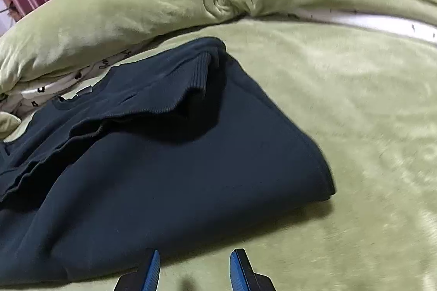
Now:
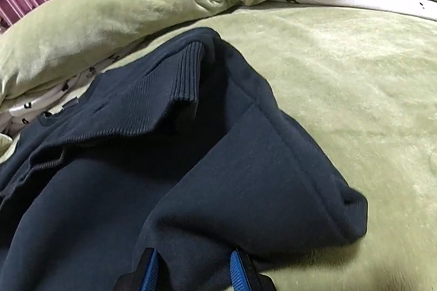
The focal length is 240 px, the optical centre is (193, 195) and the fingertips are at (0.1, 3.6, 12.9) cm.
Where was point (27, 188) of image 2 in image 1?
[61, 154]
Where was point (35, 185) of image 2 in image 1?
[70, 153]
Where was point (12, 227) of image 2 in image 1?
[40, 190]
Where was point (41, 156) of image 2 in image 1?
[81, 128]
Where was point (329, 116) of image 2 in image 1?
[304, 119]
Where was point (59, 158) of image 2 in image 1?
[97, 130]
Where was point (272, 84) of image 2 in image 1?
[264, 90]
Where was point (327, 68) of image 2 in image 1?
[310, 81]
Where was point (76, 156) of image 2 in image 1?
[110, 130]
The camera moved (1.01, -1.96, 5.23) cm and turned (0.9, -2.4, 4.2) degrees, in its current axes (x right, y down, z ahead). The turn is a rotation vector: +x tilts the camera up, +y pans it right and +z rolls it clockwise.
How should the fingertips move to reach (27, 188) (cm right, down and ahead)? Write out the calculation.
In image 1: (61, 154)
Lens distortion: too large to triangulate
Depth ≈ 15.0 cm
Right of the camera ≈ -12.7 cm
Down from the camera ≈ -0.5 cm
Offset = (right, down, depth) - fingertips = (-12.7, -0.5, 15.0) - (0.1, 3.6, 12.9) = (-12.8, -4.1, 2.1) cm
Would closing now pinch that exact spot? no
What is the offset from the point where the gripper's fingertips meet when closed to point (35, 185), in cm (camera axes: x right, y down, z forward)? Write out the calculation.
In image 1: (70, 153)
Lens distortion: too large to triangulate
Depth ≈ 15.0 cm
Right of the camera ≈ -11.7 cm
Down from the camera ≈ -0.7 cm
Offset = (right, down, depth) - fingertips = (-11.7, -0.7, 15.0) - (0.1, 3.6, 12.9) = (-11.8, -4.3, 2.1) cm
Would closing now pinch that exact spot? no
